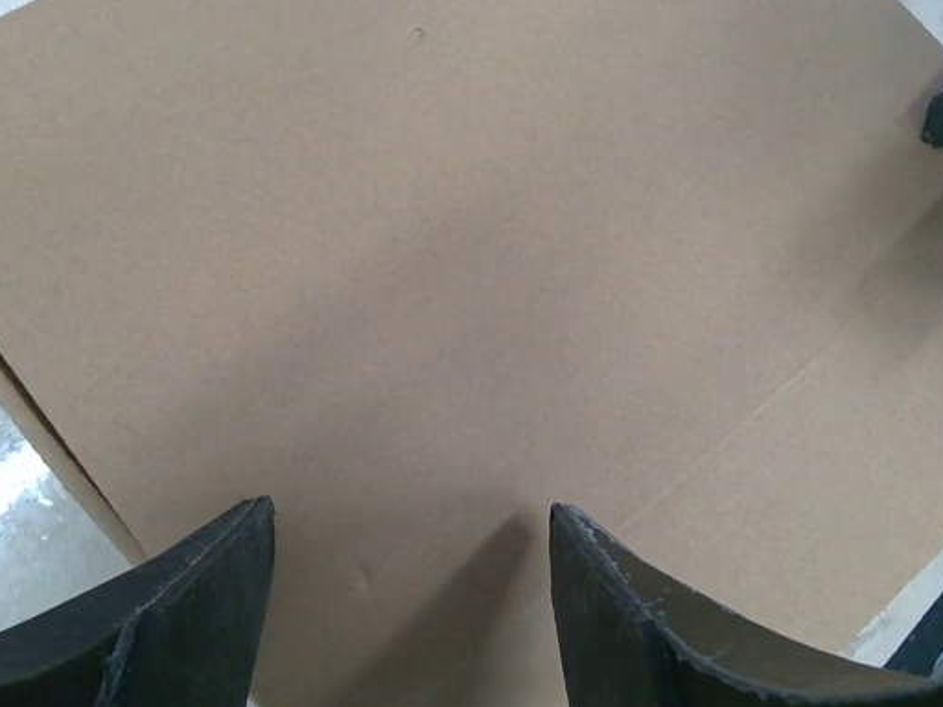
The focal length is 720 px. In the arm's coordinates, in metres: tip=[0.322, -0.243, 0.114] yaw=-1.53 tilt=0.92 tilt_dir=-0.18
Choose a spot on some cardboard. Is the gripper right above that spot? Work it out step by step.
Cardboard: at (413, 245)
Where the gripper would land: (399, 512)
Offset right in the image ≈ 0.005 m
Offset up in the image ≈ 0.062 m
Image right, in the arm's axes = (cos(yaw), sin(yaw)) = (cos(-1.53), sin(-1.53)) = (0.041, -0.999)
Image up, in the arm's axes = (-sin(yaw), cos(yaw)) = (0.999, 0.041)
Move = offset right * image right + offset up * image up = 0.005 * (0.041, -0.999) + 0.062 * (0.999, 0.041) = (0.062, -0.002) m
New position = tip + move = (0.322, -0.243) + (0.062, -0.002) = (0.384, -0.245) m
Length of the move = sqrt(0.062^2 + (-0.002)^2) = 0.062 m
Lined up (within 0.02 m)? 0.062 >= 0.02, so no
